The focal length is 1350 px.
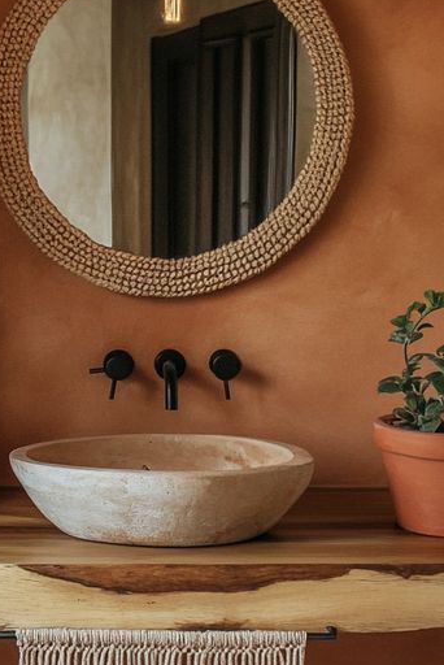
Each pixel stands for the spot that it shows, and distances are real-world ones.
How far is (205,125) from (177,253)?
28 centimetres

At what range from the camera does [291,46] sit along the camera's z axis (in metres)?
2.84

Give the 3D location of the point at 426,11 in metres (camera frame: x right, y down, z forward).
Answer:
(0.43, -0.68, 2.89)

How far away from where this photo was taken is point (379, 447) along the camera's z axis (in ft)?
8.39

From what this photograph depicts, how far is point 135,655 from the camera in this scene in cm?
227

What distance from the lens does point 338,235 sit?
2.91m

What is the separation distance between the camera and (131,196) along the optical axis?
111 inches

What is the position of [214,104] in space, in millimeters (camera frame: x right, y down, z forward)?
(-15, -476, 2816)

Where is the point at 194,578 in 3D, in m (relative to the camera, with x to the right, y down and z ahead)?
(-0.05, 0.41, 2.24)

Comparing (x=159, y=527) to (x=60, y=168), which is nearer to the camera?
(x=159, y=527)

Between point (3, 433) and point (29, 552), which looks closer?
point (29, 552)

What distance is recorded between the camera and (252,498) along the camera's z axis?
90.4 inches

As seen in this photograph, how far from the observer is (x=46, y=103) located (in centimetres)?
281

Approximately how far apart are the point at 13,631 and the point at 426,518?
76 cm

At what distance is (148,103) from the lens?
2811 mm

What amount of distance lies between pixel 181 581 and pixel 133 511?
142 mm

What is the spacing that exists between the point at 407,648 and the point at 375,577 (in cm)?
78

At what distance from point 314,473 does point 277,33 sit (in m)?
0.95

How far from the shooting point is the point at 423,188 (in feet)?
9.56

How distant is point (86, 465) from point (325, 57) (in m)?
0.98
